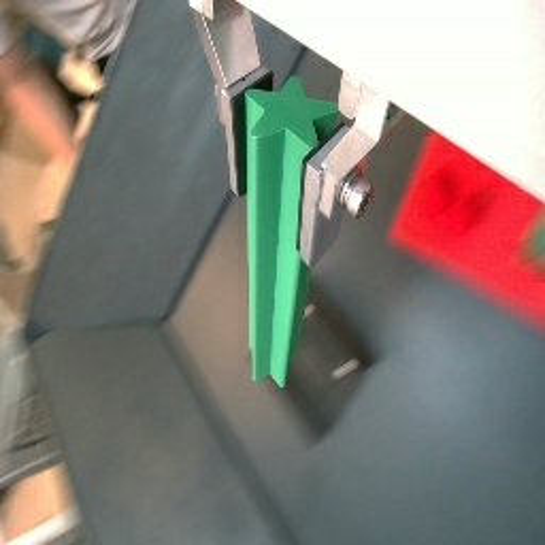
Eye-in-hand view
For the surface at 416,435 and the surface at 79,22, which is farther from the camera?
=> the surface at 79,22
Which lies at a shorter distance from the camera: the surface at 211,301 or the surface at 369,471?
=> the surface at 369,471
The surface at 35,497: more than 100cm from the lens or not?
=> yes
